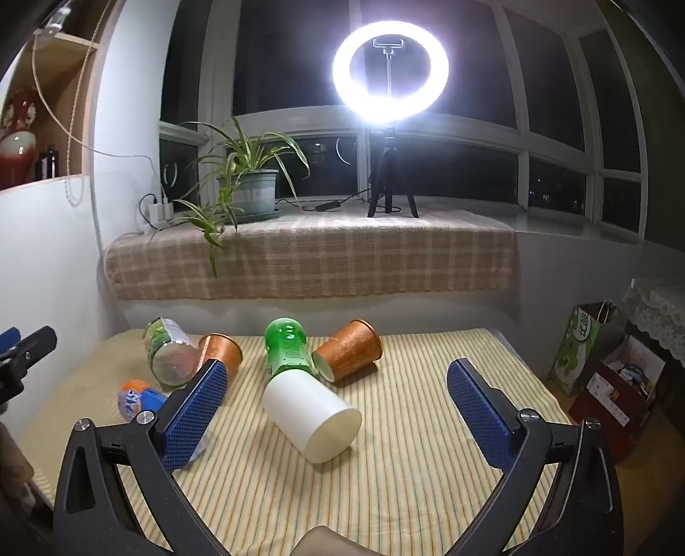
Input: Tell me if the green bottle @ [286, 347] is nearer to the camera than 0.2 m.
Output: no
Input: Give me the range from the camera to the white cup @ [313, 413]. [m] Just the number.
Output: 0.229
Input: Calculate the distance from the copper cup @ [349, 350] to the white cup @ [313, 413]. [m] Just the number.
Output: 0.141
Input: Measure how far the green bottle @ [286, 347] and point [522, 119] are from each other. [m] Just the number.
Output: 1.624
